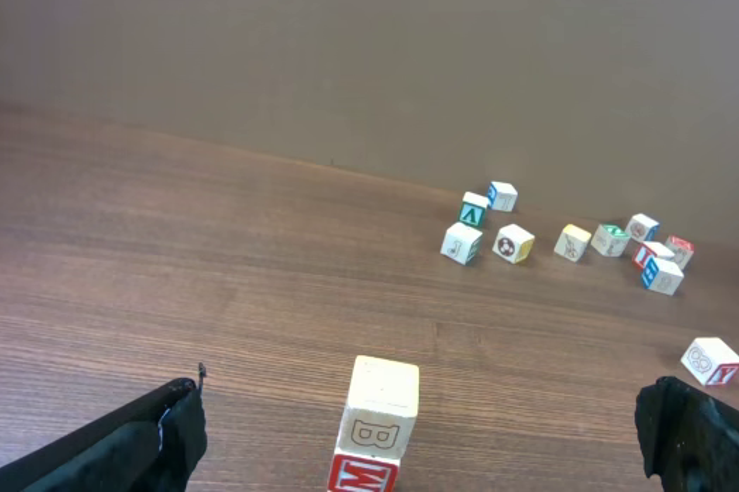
How far ahead of the fingertips, along the approach axis, is the cube at 712,360? roughly 237 millimeters
For alignment with the cube at 712,360, what lateral step should the arm take? right by 246 millimeters
